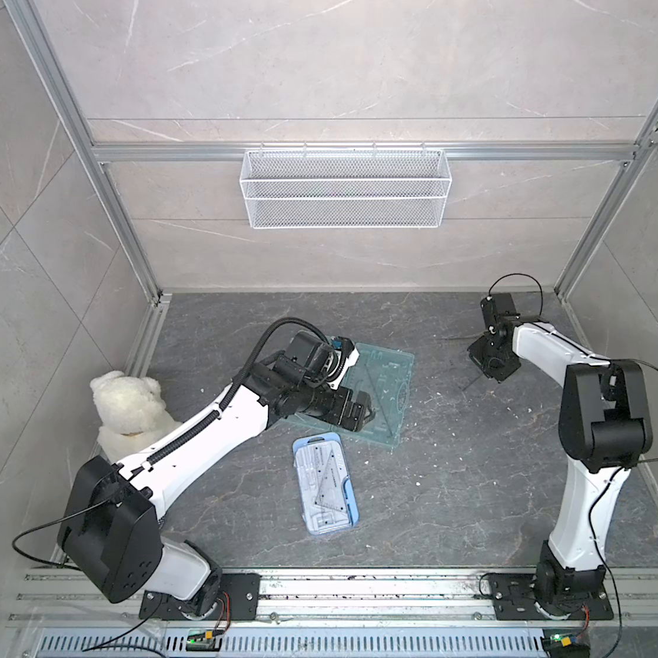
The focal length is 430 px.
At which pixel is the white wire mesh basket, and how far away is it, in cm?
(394, 193), 90.0 cm
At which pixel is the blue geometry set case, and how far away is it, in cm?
(329, 499), 84.9 cm
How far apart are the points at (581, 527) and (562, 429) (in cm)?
14.8
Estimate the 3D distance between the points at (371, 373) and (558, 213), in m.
0.619
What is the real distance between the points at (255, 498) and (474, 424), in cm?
50.2
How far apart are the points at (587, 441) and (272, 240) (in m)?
0.856
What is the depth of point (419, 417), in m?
0.980
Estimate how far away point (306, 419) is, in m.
0.977
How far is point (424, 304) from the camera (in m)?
1.209
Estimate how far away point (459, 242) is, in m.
1.143
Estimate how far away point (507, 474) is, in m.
0.899
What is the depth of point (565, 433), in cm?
60.7
